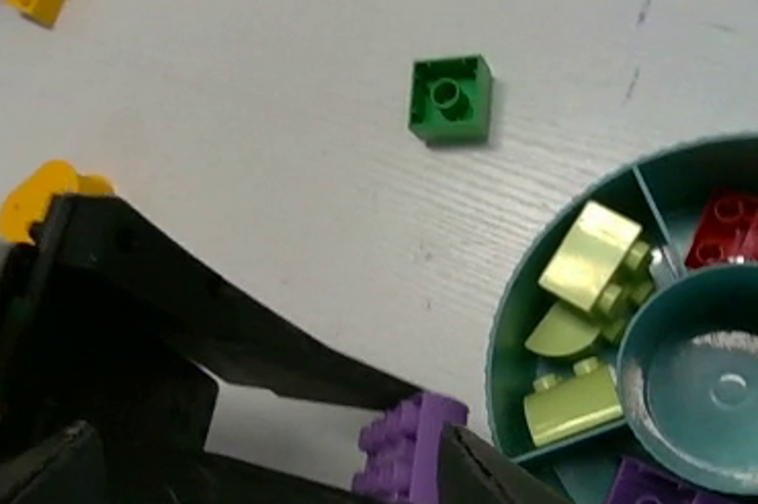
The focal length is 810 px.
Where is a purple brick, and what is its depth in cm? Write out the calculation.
Location: (400, 443)
Opposite edges: (392, 500), (422, 392)
Apparent size = √((422 - 392)² + (500 - 392)²) = 112 px
Real size ≈ 3.3 cm
Depth = focal length × real size / apparent size = 810 × 3.3 / 112 = 23.9 cm
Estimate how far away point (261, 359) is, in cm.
24.1
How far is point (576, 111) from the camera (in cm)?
35.3
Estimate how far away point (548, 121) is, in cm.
35.9
